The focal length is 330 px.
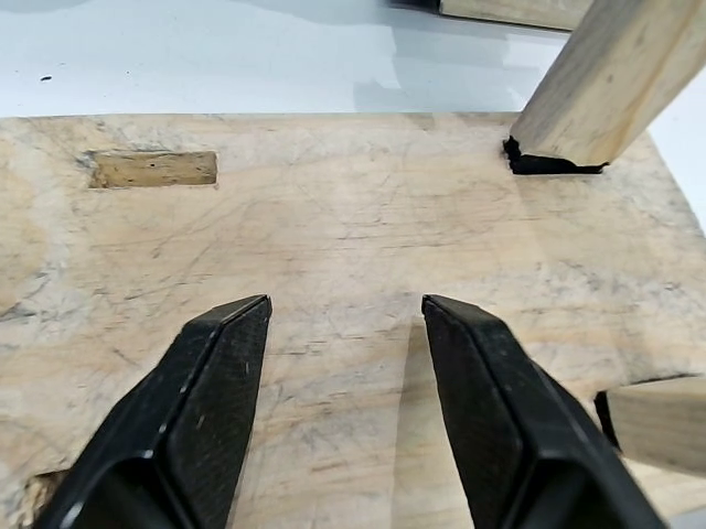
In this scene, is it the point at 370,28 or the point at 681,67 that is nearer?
the point at 681,67

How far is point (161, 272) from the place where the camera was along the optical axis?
0.341 feet

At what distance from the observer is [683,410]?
84 millimetres

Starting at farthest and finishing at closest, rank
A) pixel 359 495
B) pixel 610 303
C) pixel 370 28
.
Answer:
pixel 370 28 > pixel 610 303 > pixel 359 495

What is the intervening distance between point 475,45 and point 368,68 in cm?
6.7

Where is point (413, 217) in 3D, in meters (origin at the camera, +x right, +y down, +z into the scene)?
(0.024, -0.025, 0.126)

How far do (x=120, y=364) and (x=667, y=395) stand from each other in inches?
5.87

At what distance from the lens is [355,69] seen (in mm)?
163

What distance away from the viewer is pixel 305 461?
0.090 metres

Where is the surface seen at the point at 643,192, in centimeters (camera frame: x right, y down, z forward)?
(12.3, -3.8, 14.0)

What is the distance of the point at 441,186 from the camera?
0.435 ft

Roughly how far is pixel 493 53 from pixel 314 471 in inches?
8.50

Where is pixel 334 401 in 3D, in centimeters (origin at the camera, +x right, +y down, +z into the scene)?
(-0.5, 3.5, 9.8)

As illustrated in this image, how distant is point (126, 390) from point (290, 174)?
87 millimetres

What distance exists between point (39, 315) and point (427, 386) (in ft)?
0.378

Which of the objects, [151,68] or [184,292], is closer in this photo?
[184,292]

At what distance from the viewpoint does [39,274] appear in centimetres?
9.9

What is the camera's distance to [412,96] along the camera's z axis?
0.161m

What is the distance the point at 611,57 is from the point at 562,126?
0.025m

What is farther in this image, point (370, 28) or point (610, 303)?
point (370, 28)

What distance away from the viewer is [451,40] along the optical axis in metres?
0.182

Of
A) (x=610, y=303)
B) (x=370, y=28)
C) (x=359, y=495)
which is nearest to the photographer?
(x=359, y=495)

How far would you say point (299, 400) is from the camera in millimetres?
96
